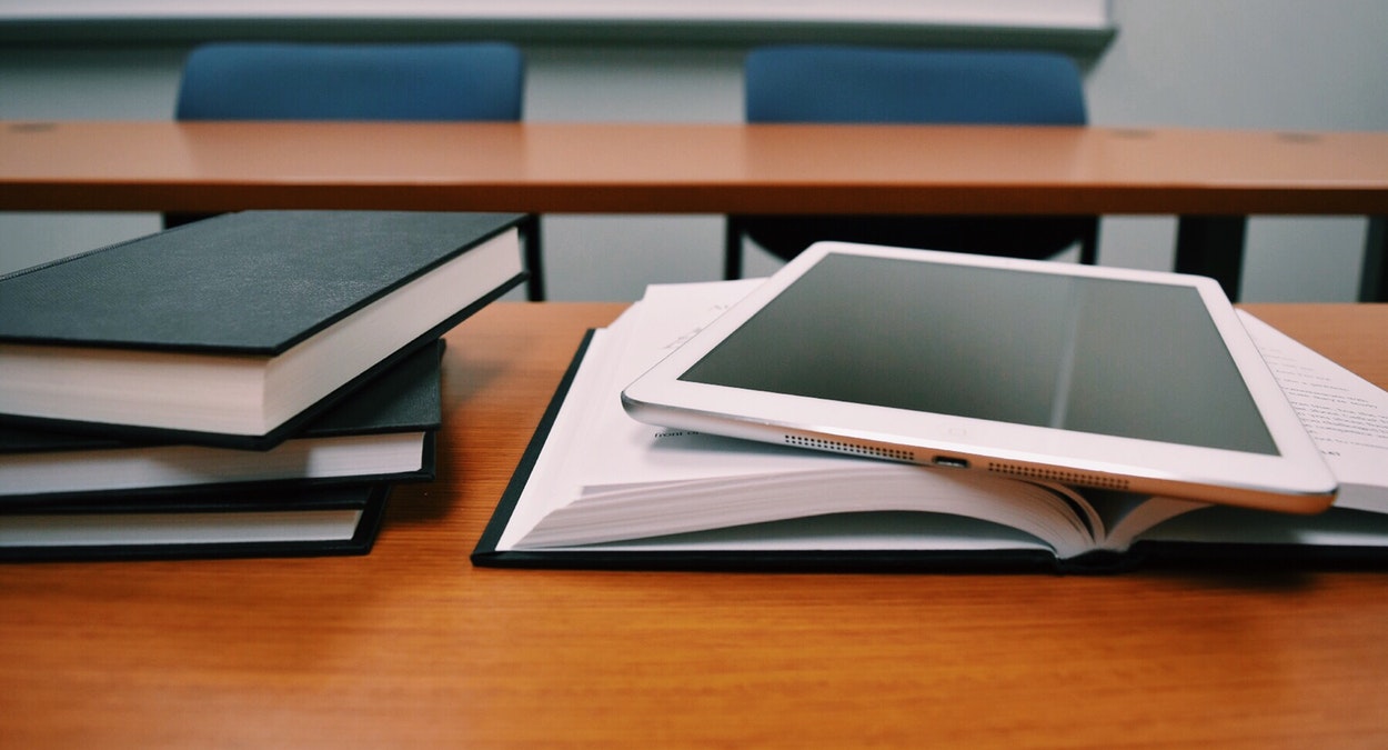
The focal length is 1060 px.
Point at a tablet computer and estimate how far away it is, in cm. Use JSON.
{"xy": [999, 377], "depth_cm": 29.0}
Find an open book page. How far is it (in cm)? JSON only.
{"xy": [734, 473], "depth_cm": 26.5}
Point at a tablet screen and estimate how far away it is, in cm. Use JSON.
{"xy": [997, 349], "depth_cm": 30.9}
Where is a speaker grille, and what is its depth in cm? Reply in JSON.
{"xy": [1060, 477], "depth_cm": 25.1}
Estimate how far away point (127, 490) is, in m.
0.270
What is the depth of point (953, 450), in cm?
25.6
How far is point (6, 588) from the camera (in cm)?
26.8
